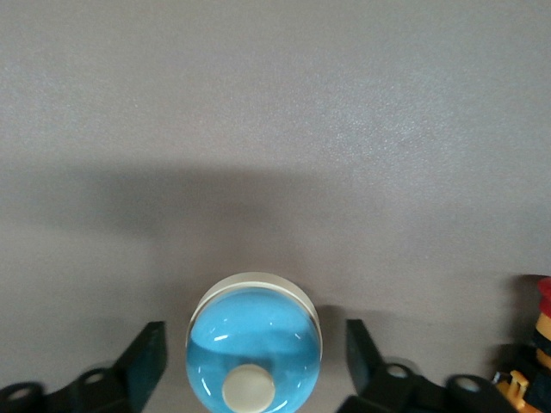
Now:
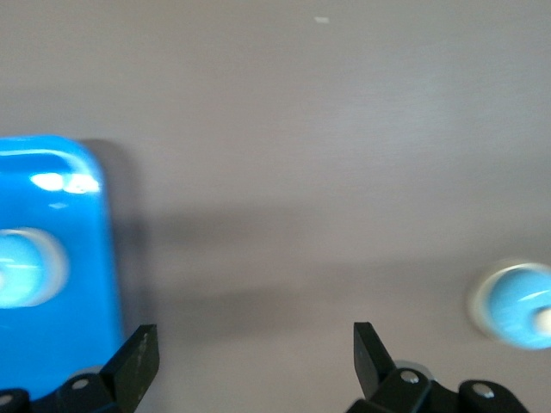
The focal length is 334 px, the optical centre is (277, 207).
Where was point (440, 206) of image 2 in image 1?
[159, 151]
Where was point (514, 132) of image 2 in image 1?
[306, 53]
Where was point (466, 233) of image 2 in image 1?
[193, 208]
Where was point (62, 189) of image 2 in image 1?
out of view
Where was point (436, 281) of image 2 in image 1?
[131, 275]
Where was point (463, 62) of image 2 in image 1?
out of view
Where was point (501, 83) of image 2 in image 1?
out of view
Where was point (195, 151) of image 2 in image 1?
out of view
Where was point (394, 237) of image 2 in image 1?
[76, 185]
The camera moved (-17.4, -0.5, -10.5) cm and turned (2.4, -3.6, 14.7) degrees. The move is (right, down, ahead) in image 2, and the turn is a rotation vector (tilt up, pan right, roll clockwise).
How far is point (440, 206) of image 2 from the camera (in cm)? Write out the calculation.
Same point in image 1: (159, 151)
Lens distortion: small
With the camera's turn undone = (159, 151) rotated by (-2.4, 3.6, -14.7) degrees = (174, 194)
Shift in x = 174 − 440 = -266 px
Pixels from centre = 174 − 277 = -103 px
Depth = (focal length × move right − pixels from centre × move ahead) ÷ shift = (334 × (-17.4) − (-103) × (-10.5)) ÷ (-266) = (-5811.6 − 1081.5) ÷ (-266) = -6893.1 ÷ (-266) = 25.9 cm
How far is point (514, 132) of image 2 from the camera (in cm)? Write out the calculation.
Same point in image 1: (306, 53)
Lens distortion: small
With the camera's turn undone = (306, 53) rotated by (-2.4, 3.6, -14.7) degrees = (289, 64)
Shift in x = 289 − 514 = -225 px
Pixels from centre = 289 − 277 = 12 px
Depth = (focal length × move right − pixels from centre × move ahead) ÷ shift = (334 × (-17.4) − 12 × (-10.5)) ÷ (-225) = (-5811.6 − (-126)) ÷ (-225) = -5685.6 ÷ (-225) = 25.3 cm
